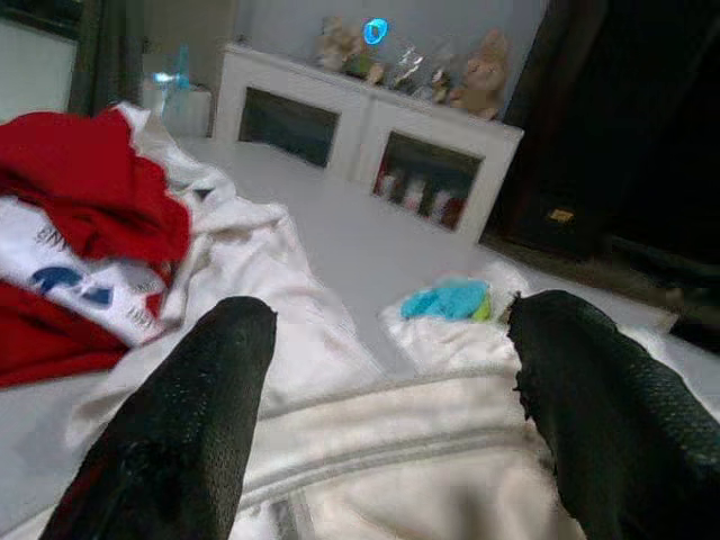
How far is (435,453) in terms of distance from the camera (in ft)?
0.685

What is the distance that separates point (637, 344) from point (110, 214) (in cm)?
28.7

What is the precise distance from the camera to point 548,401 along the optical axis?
89 mm

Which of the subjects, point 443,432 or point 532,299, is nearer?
point 532,299

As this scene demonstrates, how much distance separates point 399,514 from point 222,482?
156mm

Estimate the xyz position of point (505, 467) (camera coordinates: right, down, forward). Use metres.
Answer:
(0.067, 0.091, 0.207)

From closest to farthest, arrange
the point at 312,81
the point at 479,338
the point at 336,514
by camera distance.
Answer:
the point at 336,514, the point at 479,338, the point at 312,81

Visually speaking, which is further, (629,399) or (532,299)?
(532,299)

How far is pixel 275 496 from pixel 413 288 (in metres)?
0.359

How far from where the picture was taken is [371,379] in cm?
27.1

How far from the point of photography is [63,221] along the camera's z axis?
0.281 m

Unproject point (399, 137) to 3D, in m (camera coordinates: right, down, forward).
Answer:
(0.108, -0.337, 1.181)

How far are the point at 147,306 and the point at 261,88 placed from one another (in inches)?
38.94

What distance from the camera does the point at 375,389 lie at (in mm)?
211

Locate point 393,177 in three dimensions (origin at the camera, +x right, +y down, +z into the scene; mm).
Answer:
(96, -248, 1249)

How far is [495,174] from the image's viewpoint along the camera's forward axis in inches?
46.31

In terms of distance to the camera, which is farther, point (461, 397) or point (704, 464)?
point (461, 397)

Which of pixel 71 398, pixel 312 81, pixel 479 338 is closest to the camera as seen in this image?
pixel 71 398

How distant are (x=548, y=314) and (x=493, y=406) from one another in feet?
0.443

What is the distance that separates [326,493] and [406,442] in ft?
0.138

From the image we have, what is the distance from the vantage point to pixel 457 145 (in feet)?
3.799

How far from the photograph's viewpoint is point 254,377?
9.1cm

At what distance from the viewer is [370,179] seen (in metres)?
1.218
